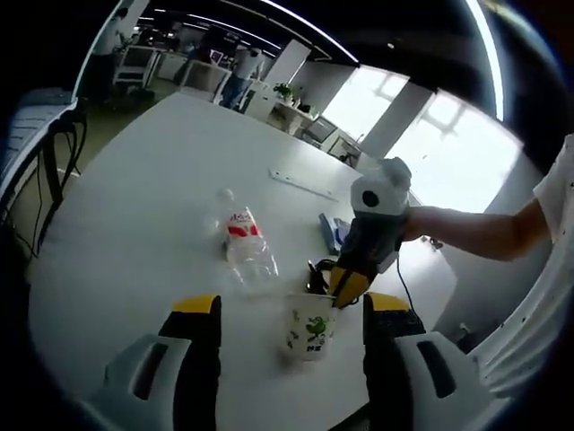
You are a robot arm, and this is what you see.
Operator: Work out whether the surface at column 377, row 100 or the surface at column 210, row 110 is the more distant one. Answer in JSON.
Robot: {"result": "surface at column 377, row 100"}
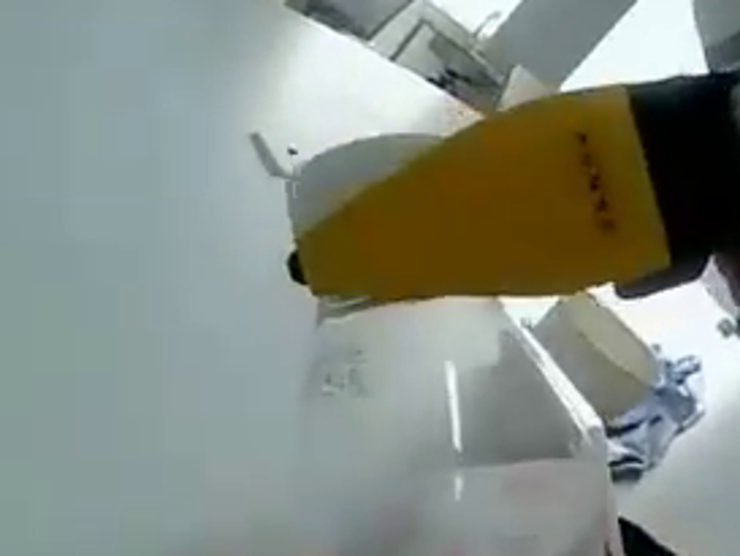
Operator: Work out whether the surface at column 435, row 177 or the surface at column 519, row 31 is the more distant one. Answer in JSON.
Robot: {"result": "surface at column 519, row 31"}
